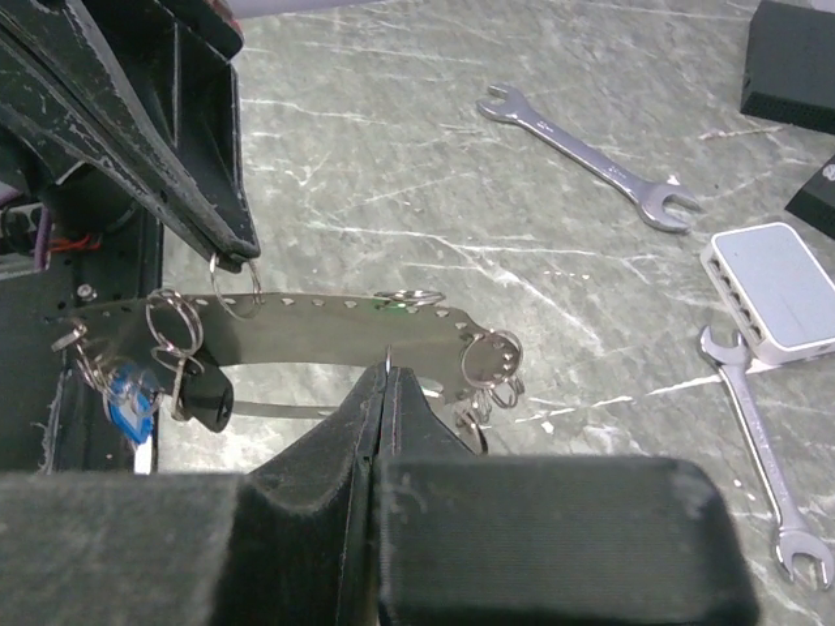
Teleop here, how wide is the white multi-port box so I can set the jaws? Answer in a sentence.
The span of the white multi-port box from edge to edge is 7.7 cm.
